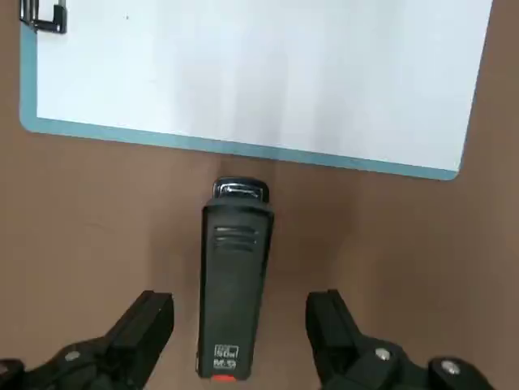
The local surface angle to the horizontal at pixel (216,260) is 14 deg.
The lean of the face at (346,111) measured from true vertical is 89 deg.
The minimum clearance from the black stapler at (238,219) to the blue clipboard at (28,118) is 15 millimetres.
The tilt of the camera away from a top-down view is 7 deg.
